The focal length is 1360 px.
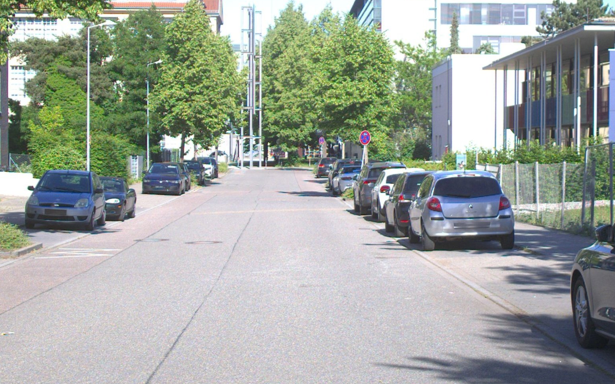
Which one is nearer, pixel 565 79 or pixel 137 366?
pixel 137 366

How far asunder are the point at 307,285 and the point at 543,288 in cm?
317

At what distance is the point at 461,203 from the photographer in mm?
24874

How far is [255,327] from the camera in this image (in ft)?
43.9

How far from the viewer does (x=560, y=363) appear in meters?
11.0

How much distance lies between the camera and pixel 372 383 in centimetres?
992

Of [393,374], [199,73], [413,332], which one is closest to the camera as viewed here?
[393,374]

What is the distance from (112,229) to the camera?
34.0 metres

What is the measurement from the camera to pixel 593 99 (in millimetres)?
60728

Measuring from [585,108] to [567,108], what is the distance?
0.80 m

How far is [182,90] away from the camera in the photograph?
71784mm

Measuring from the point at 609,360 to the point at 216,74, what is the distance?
62.0 meters

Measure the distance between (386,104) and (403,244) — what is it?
30340mm

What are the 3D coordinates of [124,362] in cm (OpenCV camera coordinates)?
(-146, 136, 1090)

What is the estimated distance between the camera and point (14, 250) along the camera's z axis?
972 inches

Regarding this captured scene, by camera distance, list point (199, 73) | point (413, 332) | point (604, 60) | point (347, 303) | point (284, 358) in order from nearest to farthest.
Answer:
point (284, 358)
point (413, 332)
point (347, 303)
point (604, 60)
point (199, 73)

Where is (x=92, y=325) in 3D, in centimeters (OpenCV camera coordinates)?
(-217, 134, 1375)

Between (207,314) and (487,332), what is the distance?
3174 mm

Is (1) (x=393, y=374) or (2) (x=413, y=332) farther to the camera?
(2) (x=413, y=332)

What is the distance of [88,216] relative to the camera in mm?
33135

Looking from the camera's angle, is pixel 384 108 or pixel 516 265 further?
pixel 384 108

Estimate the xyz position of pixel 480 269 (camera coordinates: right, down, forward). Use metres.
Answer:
(2.63, 1.17, 20.72)

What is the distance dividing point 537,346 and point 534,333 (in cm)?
102
